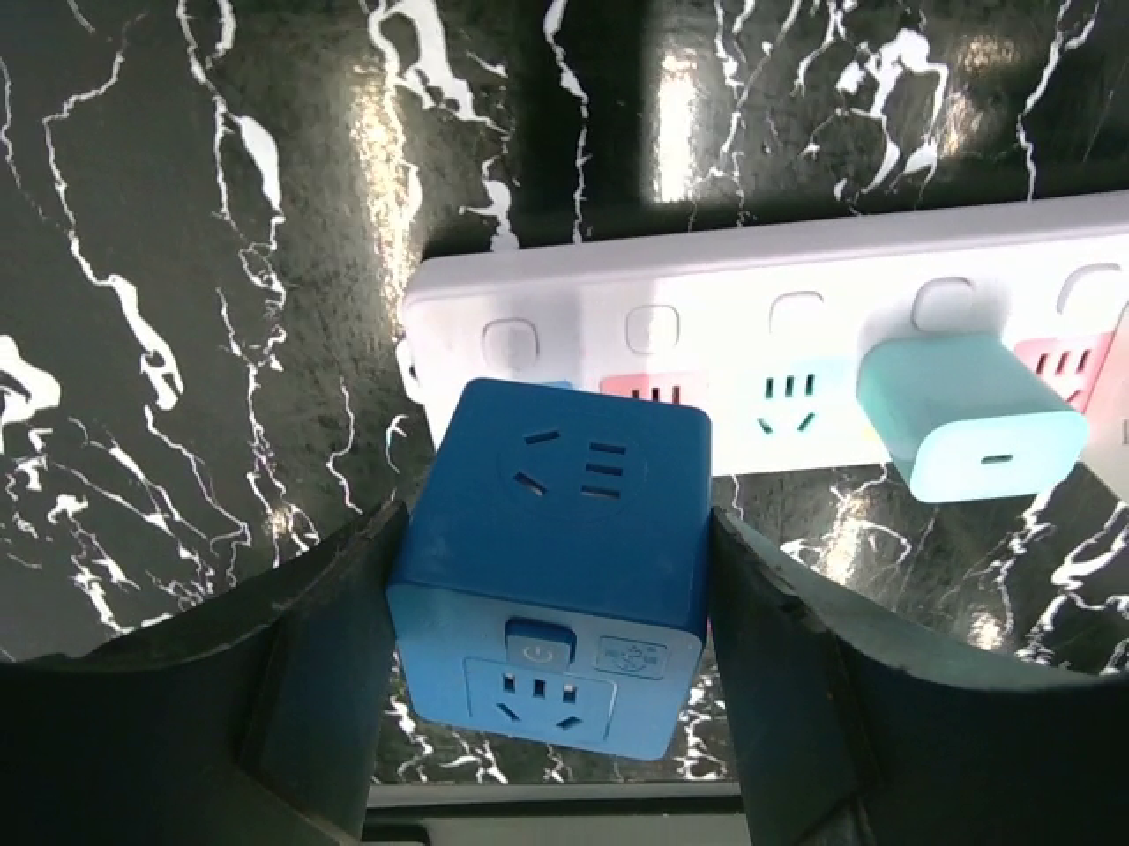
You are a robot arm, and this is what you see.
Q: In the picture, if the blue cube adapter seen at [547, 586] slid a little to the left, would the sideways gap between the blue cube adapter and the white power strip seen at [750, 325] widen?
A: Yes
Q: To make the blue cube adapter as far from the camera as the white power strip, which way would the blue cube adapter need to move, toward the camera or away from the camera?
A: Away from the camera
Q: If one person said the blue cube adapter is left of the white power strip and another said the white power strip is left of the blue cube adapter, which claim would be wrong, the first claim or the second claim?
A: The second claim
